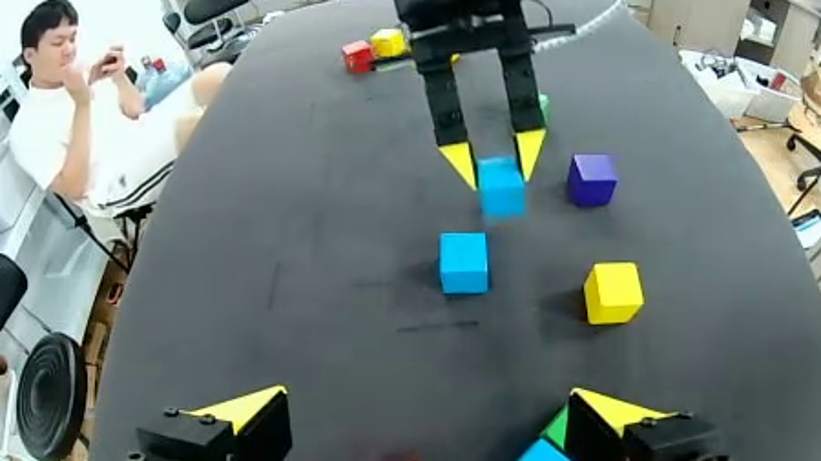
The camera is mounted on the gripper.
Input: Find the depth of the end blue cube at pixel [500, 177]. Tell me briefly.
Output: It's roughly 10.2 in from the lens.
Input: At what distance from the camera does the purple cube at pixel [593, 177] appear? Tell me briefly.
Output: Somewhere near 10.7 in.
Input: Determine the physical width of the end blue cube at pixel [500, 177]. Tell me briefly.
Output: Probably around 1.2 in.
Input: If you measured straight from the end blue cube at pixel [500, 177] to the purple cube at pixel [593, 177] with a ruler, what would you get? Tell me briefly.
Output: ~3.1 in
